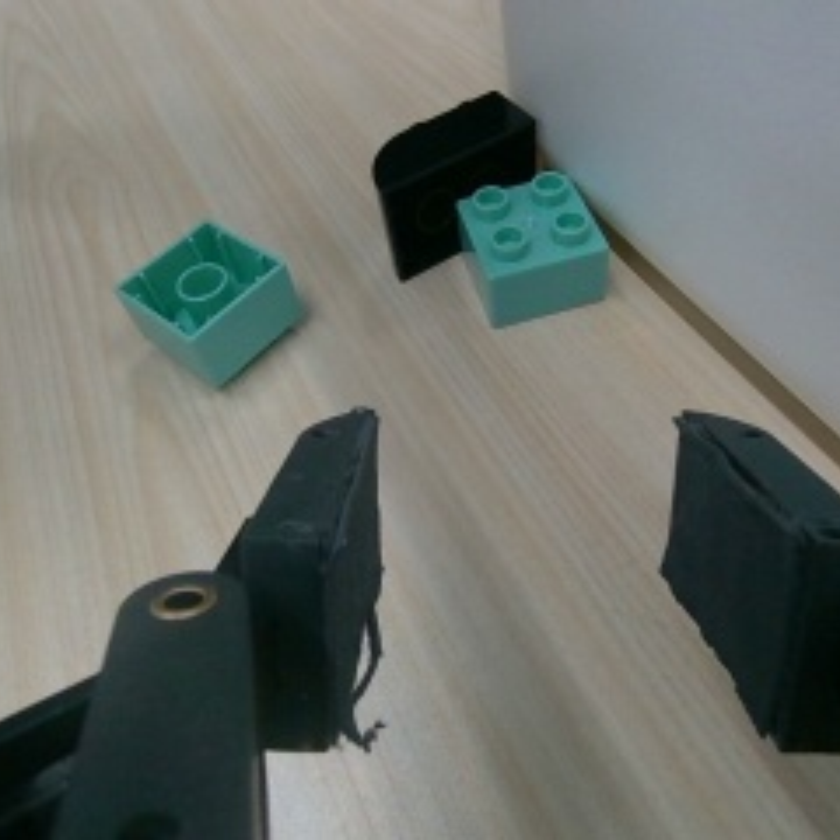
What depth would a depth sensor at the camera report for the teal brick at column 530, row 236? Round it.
19cm.
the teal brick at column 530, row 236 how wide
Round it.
3cm.
